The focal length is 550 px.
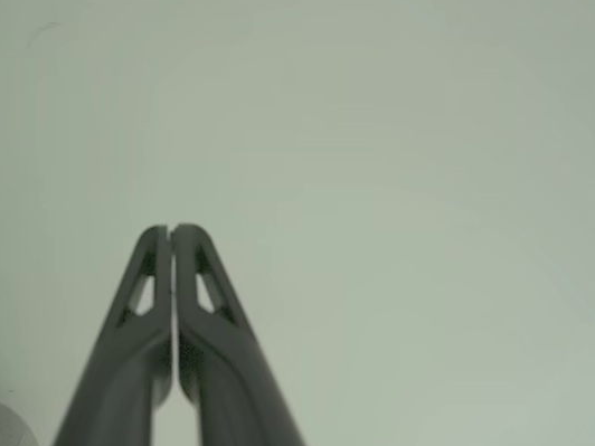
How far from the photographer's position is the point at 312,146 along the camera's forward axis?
60.8 cm

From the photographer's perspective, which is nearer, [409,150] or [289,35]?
[289,35]

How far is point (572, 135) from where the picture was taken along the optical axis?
655 mm

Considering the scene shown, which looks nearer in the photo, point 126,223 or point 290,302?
point 126,223

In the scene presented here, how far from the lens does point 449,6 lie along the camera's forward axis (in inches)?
21.54

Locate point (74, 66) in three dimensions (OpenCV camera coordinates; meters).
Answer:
(-0.217, -0.157, 0.503)

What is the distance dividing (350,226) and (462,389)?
1.173ft

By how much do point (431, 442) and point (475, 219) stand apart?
435mm

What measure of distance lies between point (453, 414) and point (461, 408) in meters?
0.015

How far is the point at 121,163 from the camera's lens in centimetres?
57.6

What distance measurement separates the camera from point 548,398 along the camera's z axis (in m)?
0.919

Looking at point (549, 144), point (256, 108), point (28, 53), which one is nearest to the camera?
point (28, 53)

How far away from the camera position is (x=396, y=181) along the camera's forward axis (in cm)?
65.3

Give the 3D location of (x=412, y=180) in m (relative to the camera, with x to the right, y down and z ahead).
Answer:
(0.124, -0.049, 0.657)

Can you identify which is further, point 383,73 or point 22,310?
point 22,310

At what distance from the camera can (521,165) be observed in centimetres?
66.7

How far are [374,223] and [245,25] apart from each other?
0.285 metres

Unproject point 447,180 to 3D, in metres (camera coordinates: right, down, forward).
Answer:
(0.163, -0.049, 0.665)

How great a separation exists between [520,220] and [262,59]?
370 mm

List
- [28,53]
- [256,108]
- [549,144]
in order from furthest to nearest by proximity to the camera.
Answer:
[549,144], [256,108], [28,53]

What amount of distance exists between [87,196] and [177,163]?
0.368 feet

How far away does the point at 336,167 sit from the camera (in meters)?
0.629

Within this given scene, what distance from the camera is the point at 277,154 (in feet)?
1.989
